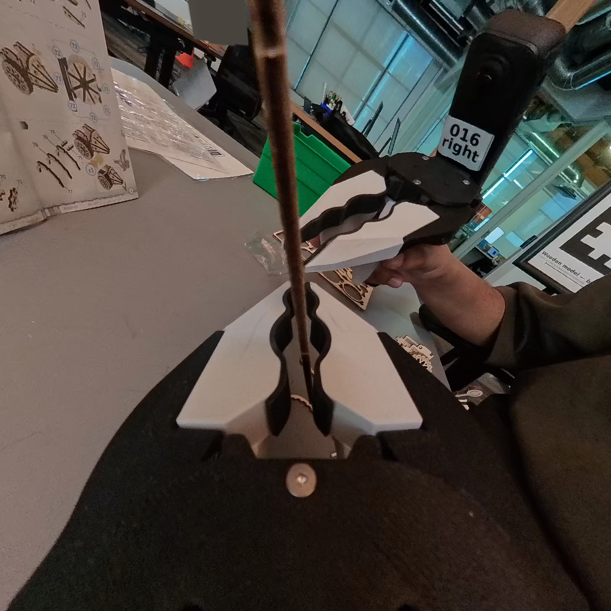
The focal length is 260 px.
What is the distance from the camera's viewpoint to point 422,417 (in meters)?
0.066

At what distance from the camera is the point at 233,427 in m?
0.064

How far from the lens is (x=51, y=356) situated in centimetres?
12.7

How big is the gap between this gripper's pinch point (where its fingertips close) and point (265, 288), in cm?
11.9

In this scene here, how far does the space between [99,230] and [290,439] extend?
0.208 metres

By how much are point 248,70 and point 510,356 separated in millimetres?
3345

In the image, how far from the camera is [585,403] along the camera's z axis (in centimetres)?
27.8

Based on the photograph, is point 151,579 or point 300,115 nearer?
point 151,579

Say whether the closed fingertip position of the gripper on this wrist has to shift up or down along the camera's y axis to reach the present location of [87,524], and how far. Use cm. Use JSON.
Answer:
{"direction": "down", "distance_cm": 5.5}

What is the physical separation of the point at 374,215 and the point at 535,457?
0.314 metres

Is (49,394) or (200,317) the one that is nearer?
(49,394)

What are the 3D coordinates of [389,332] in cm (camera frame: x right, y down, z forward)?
(11.7, 3.8, 35.8)

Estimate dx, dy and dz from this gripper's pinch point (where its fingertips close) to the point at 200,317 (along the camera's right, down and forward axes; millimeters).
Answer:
(-80, 23, 41)

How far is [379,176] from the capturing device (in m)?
0.198

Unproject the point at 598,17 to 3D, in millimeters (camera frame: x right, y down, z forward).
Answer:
(2617, -2572, 2293)

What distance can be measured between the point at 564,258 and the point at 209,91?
307.8 cm

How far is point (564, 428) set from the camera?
0.918 ft

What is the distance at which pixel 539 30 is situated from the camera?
13.3 cm

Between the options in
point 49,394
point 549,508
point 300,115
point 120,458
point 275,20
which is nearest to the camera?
point 275,20

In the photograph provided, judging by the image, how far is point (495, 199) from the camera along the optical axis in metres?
4.846

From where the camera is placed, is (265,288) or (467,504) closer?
(467,504)

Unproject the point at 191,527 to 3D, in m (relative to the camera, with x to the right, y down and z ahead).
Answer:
(-0.020, 0.038, 0.044)

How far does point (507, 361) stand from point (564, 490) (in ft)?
0.530

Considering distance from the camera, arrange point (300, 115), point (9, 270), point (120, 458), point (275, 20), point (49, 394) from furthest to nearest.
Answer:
1. point (300, 115)
2. point (9, 270)
3. point (49, 394)
4. point (120, 458)
5. point (275, 20)

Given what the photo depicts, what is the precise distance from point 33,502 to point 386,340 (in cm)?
14.3

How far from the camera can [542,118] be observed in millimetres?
4105

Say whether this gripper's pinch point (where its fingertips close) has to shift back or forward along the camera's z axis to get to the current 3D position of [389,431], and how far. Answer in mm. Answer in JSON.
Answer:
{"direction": "back", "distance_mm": 90}
